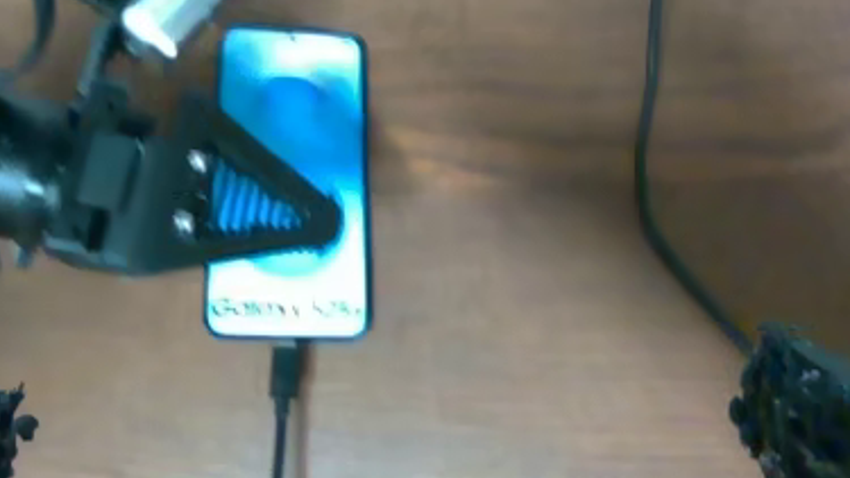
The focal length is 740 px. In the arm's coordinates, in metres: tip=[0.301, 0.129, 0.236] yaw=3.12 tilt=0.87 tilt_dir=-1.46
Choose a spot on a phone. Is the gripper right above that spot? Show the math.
Phone: pixel (298, 80)
Spot straight below the gripper: (436, 472)
Error right in the picture ~ -0.064 m
Error up in the picture ~ 0.190 m
Picture right, in the arm's axes = (cos(yaw), sin(yaw)) = (cos(3.12), sin(3.12)) = (-1.000, 0.022)
Picture up, in the arm's axes = (-sin(yaw), cos(yaw)) = (-0.022, -1.000)
Move = error right * picture right + error up * picture up = -0.064 * (-1.000, 0.022) + 0.190 * (-0.022, -1.000) = (0.060, -0.191) m
Goal = tip + move = (0.301, 0.129) + (0.060, -0.191) = (0.361, -0.062) m
Distance to move = sqrt(0.060**2 + (-0.191)**2) = 0.200 m
Lined up (within 0.02 m)? 0.200 >= 0.02, so no
